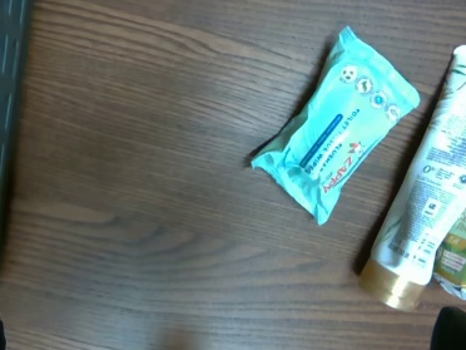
the gold cap camera depth = 0.31 meters
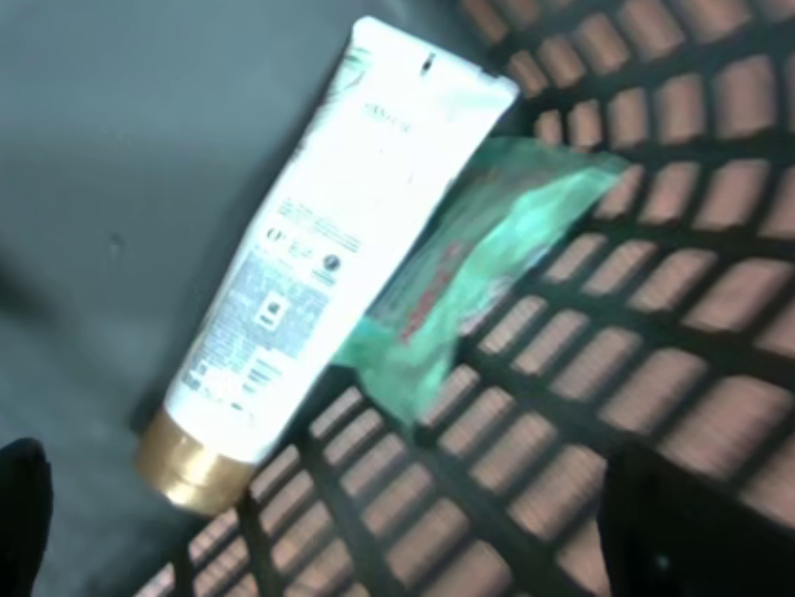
the green packet camera depth = 0.24 meters
